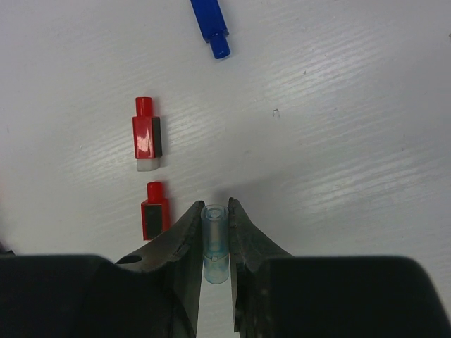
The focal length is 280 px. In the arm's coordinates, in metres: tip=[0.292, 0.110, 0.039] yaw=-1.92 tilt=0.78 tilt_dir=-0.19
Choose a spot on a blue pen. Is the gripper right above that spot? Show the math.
Blue pen: pixel (216, 24)
Where the gripper would land: (217, 206)
Gap right in the image ≈ 0.002 m
Gap up in the image ≈ 0.092 m
Image right, in the arm's axes = (cos(yaw), sin(yaw)) = (cos(-1.92), sin(-1.92)) = (-0.342, -0.940)
Image up, in the arm's axes = (-sin(yaw), cos(yaw)) = (0.940, -0.342)
Move = gap right × image right + gap up × image up = 0.002 × (-0.342, -0.940) + 0.092 × (0.940, -0.342) = (0.086, -0.033) m
New position = tip + move = (0.292, 0.110) + (0.086, -0.033) = (0.378, 0.077) m
Distance to move = √(0.086² + (-0.033)²) = 0.092 m
Lined up (within 0.02 m)? 0.092 ≥ 0.02, so no
